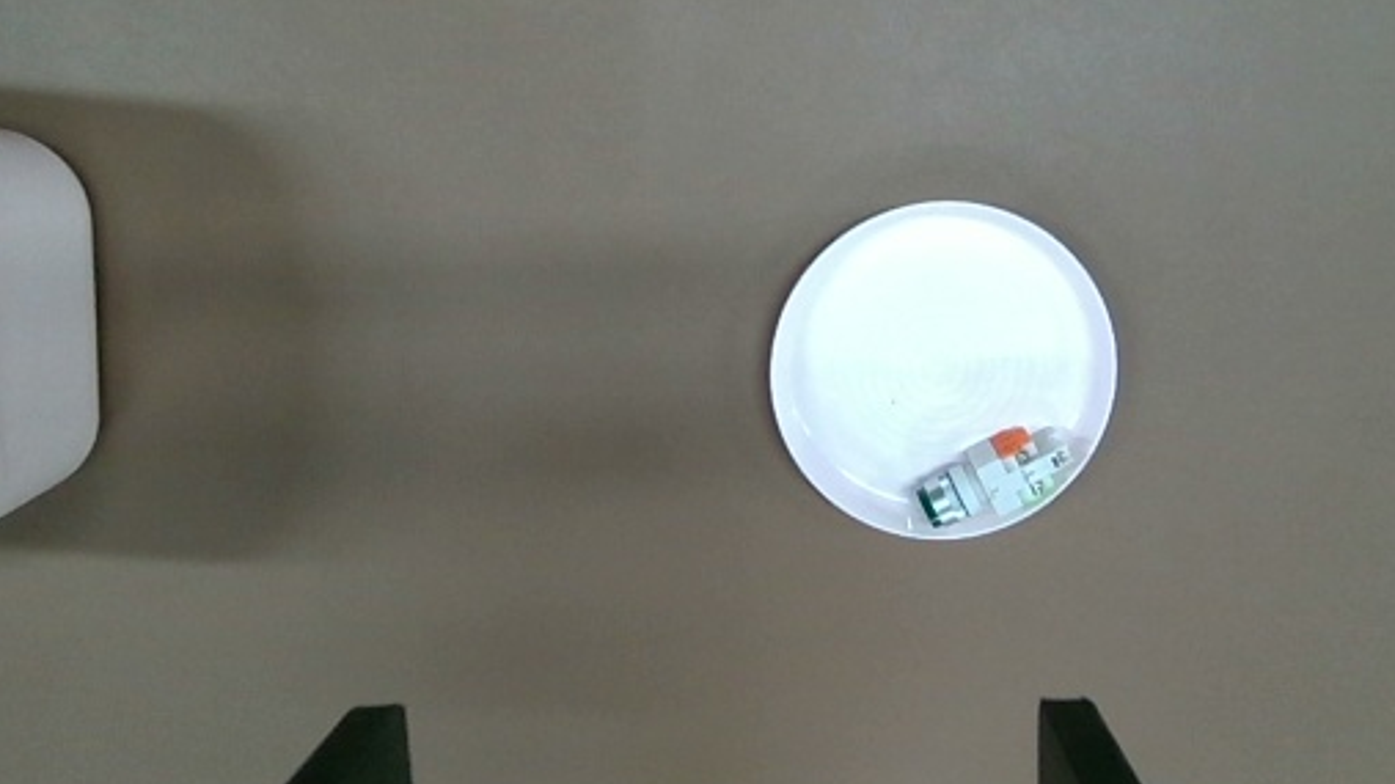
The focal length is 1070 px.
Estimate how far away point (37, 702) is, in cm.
62.7
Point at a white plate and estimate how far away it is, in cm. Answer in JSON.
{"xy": [945, 323], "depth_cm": 57.6}
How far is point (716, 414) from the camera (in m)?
0.59
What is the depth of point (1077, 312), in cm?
57.1
